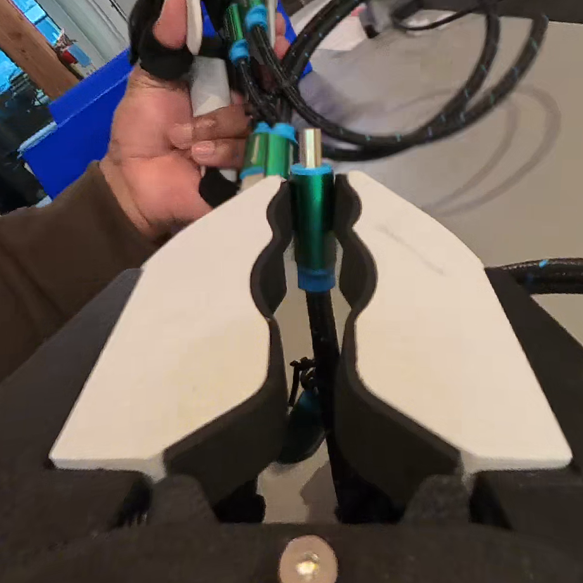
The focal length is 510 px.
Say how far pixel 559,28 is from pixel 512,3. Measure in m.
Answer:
Approximately 0.079 m
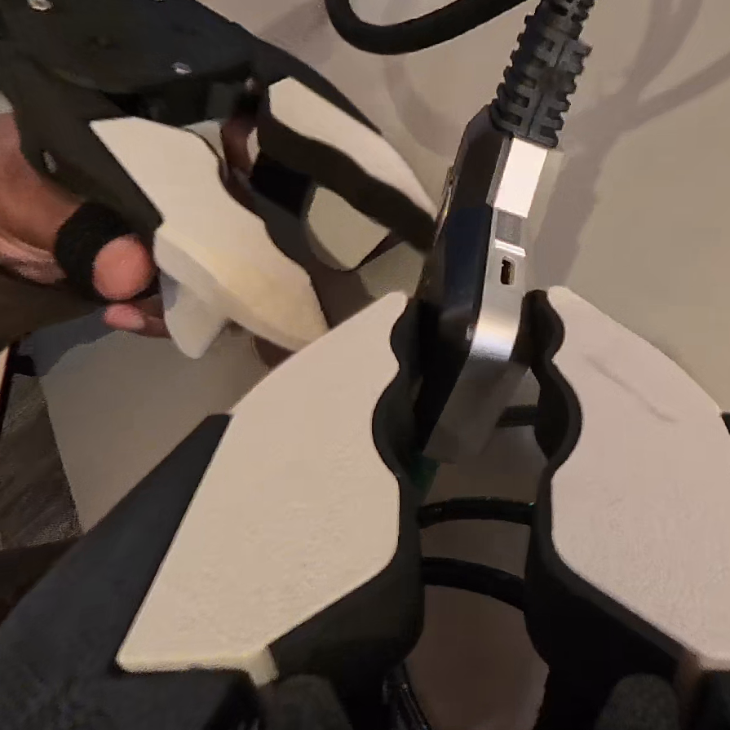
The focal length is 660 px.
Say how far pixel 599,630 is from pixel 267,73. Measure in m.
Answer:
Approximately 0.226 m
